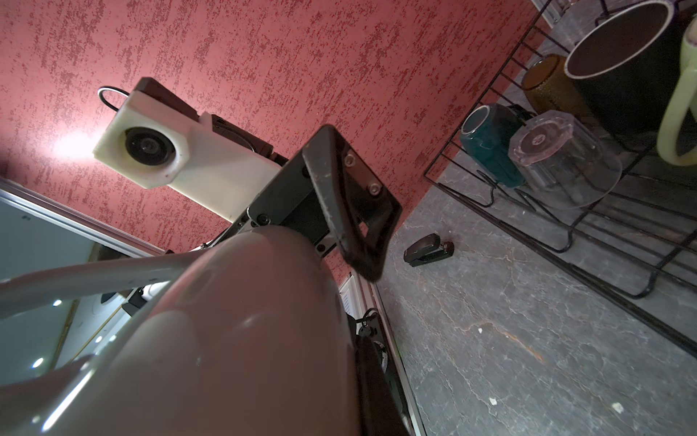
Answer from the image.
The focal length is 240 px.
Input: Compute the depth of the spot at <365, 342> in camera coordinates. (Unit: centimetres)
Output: 8.9cm
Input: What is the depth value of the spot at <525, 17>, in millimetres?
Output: 566mm
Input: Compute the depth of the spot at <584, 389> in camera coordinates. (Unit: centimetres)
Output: 24.4cm
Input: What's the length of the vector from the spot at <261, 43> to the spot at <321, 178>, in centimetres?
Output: 55.7cm
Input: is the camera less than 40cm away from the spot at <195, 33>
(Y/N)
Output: N
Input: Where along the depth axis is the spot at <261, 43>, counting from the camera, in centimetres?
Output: 52.8cm
